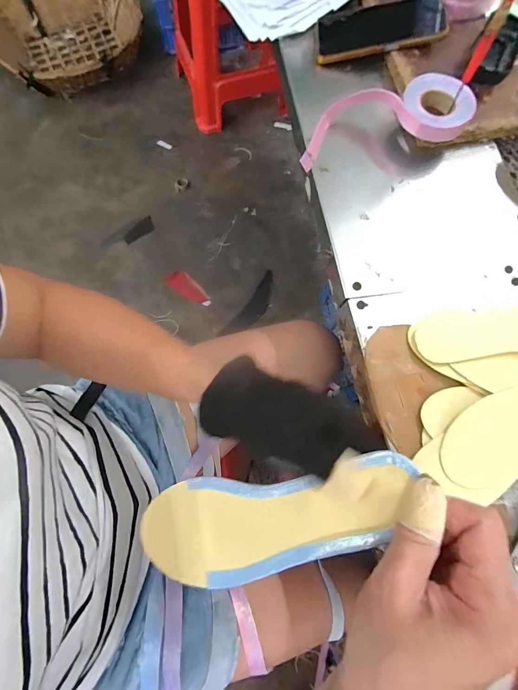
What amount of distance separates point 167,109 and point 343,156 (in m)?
1.312

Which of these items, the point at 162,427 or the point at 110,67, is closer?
the point at 162,427

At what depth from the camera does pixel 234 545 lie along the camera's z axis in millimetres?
216

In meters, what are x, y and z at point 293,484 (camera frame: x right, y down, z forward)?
(0.021, 0.087, 0.207)

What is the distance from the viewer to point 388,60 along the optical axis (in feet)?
1.442

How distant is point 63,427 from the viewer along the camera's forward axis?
0.992 ft

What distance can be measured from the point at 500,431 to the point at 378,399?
0.109 metres

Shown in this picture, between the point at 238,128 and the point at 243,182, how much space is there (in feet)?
0.826

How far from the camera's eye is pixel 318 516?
197 mm

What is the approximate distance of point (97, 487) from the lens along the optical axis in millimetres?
301

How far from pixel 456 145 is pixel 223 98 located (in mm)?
1131

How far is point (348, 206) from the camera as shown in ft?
1.279

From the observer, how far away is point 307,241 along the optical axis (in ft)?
3.831

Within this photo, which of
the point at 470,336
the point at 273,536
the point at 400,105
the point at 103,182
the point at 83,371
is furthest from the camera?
the point at 103,182

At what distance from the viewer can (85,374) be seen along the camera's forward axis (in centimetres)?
30.0

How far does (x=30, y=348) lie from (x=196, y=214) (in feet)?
3.481

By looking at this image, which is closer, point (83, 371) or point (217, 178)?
point (83, 371)

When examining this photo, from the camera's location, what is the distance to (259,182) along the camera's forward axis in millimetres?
1264

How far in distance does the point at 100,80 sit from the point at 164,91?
0.246m

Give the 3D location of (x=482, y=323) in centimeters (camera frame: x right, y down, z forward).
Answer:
(22.8, -2.2, 33.9)

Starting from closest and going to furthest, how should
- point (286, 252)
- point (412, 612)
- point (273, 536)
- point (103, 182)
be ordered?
point (412, 612) → point (273, 536) → point (286, 252) → point (103, 182)

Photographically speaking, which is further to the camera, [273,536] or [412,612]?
[273,536]

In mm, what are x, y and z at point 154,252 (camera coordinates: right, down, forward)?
(-369, -328, 1176)
